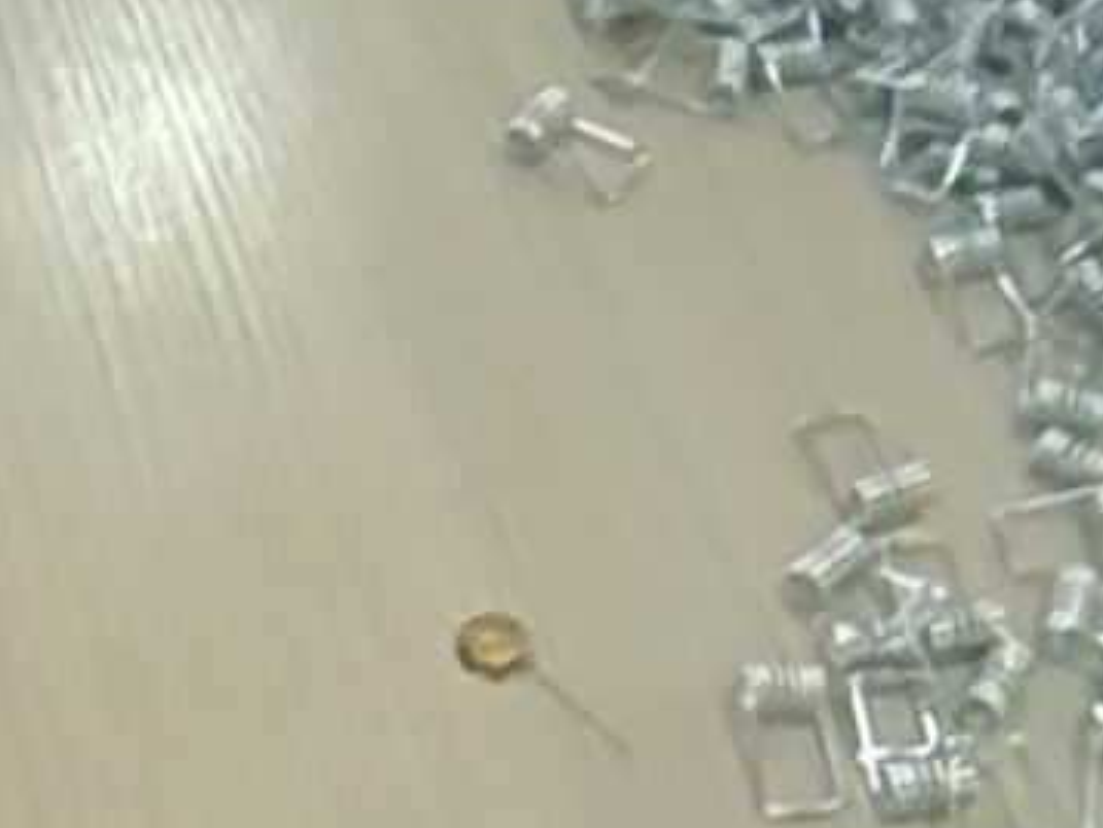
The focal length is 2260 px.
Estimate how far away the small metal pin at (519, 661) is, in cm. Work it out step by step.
Opposite edges: (452, 653), (627, 745)
True span ≈ 2.9 cm
Span in pixels = √((627 - 452)² + (745 - 653)²) = 198 px
Depth = focal length · true span / span in pixels = 2260 · 2.9 / 198 = 33.1 cm
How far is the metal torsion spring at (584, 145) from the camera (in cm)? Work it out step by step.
Opposite edges: (517, 111), (633, 188)
True span ≈ 2.5 cm
Span in pixels = √((633 - 517)² + (188 - 111)²) = 139 px
Depth = focal length · true span / span in pixels = 2260 · 2.5 / 139 = 40.6 cm
